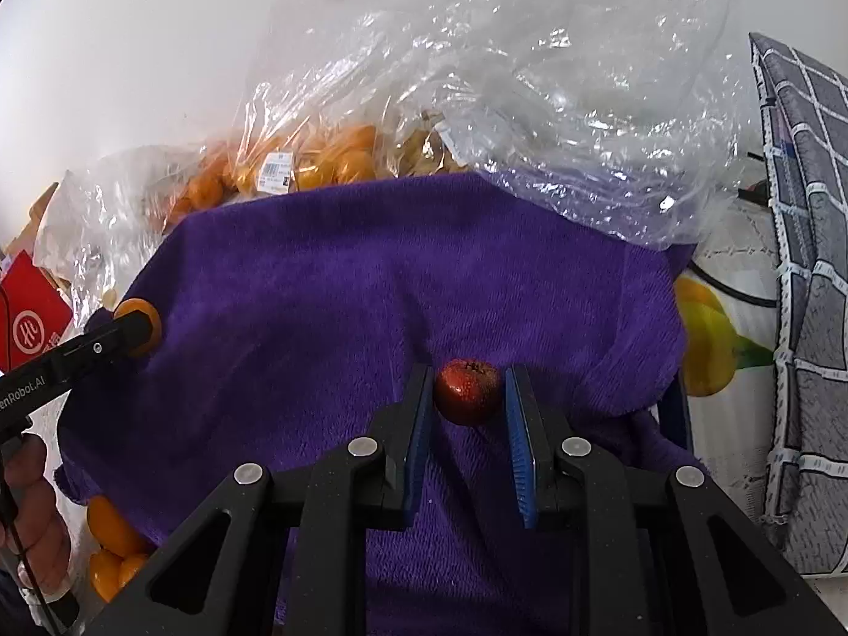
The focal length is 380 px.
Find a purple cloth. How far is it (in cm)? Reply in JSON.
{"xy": [300, 308], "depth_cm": 19.5}
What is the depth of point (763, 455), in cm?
10.0
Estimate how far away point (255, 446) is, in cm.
13.7
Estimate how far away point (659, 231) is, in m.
0.136
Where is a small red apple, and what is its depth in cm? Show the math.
Position in the image: (466, 386)
Endpoints: (466, 425), (469, 359)
Size in the image = sqrt((469 - 466)**2 + (425 - 359)**2) = 66 px
Real size ~ 2.2 cm
Distance from the camera = focal length * real size / size in the image = 380 * 2.2 / 66 = 12.7 cm
